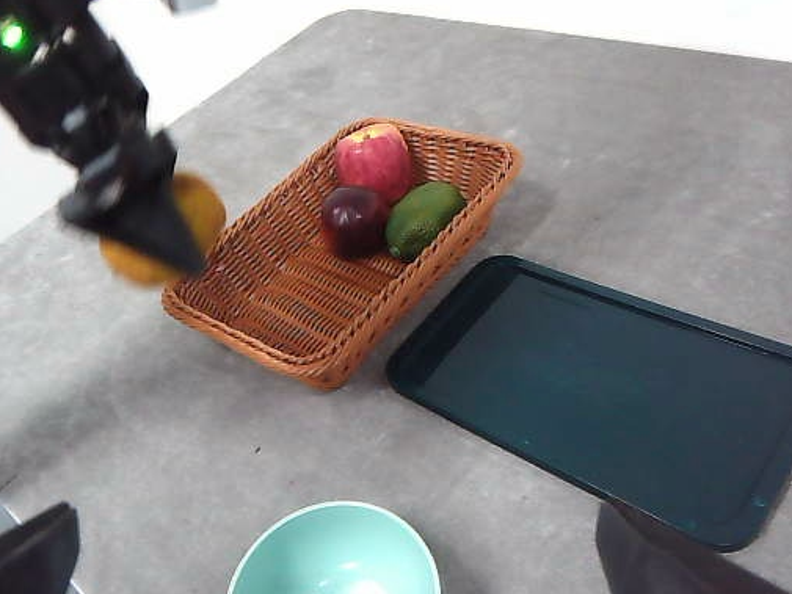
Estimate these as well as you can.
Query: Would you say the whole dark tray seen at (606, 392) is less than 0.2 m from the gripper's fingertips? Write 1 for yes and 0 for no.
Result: 0
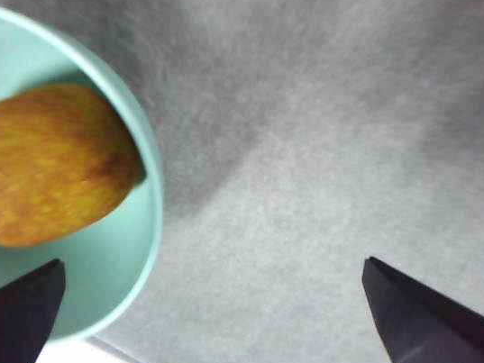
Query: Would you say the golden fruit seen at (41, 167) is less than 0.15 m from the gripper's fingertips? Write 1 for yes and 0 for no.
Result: 1
